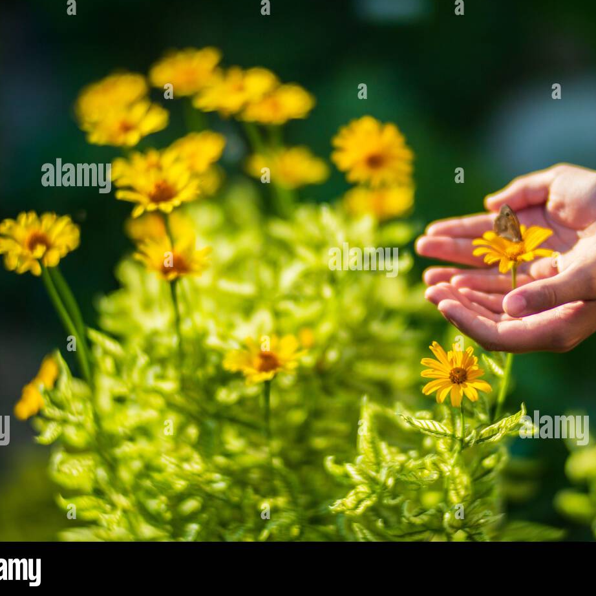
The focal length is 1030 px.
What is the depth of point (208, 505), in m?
0.73
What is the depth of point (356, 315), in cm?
83.0
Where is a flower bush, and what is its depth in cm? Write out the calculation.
Pixel: (263, 341)
Edges: (77, 104), (439, 538)
Size in pixels = sqrt((439 - 77)^2 + (538 - 104)^2) = 565 px
Real size: about 42.6 cm
Distance = focal length * real size / size in pixels = 1030 * 42.6 / 565 = 77.7 cm
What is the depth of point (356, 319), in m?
0.83
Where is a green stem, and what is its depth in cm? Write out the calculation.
Pixel: (66, 324)
Edges: (43, 267), (91, 386)
Size in pixels = sqrt((91 - 43)^2 + (386 - 267)^2) = 128 px
Real size: about 8.9 cm
Distance = focal length * real size / size in pixels = 1030 * 8.9 / 128 = 71.6 cm
